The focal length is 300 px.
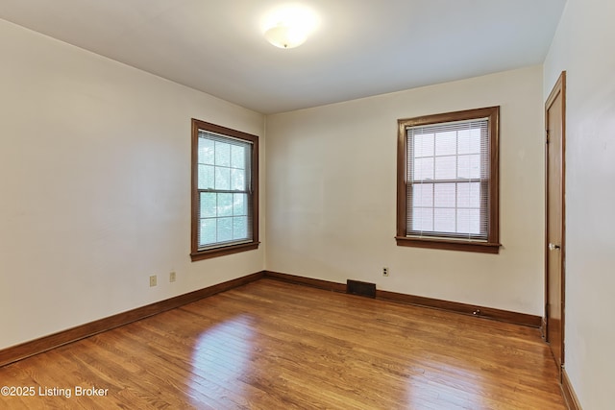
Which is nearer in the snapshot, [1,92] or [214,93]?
[1,92]

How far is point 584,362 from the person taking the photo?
5.31 feet

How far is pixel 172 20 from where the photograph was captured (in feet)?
7.41

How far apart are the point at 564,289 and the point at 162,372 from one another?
2.85m

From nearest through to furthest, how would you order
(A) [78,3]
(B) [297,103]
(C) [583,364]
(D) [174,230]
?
(C) [583,364] < (A) [78,3] < (D) [174,230] < (B) [297,103]

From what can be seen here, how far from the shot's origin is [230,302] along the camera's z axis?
145 inches

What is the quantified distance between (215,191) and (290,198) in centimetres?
114

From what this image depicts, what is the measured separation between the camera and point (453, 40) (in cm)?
253

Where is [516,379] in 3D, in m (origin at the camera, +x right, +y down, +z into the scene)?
(1.45, 1.22, 2.10)

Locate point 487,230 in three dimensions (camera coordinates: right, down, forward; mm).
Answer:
(1923, 277, 3229)

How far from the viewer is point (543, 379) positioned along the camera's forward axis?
2098 millimetres

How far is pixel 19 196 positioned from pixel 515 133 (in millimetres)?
4462

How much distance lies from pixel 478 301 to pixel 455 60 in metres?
2.50

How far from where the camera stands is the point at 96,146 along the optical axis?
2.81 meters

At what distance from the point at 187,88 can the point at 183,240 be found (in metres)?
1.82

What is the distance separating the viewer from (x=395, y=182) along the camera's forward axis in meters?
3.73

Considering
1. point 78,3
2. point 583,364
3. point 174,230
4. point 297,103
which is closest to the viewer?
point 583,364

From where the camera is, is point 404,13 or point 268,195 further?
point 268,195

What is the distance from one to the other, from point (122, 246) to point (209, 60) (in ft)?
6.61

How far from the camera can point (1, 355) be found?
2252 mm

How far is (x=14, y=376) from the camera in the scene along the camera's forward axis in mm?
2127

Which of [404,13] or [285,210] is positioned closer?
[404,13]

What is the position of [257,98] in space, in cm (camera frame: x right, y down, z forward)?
(-67, -142, 404)
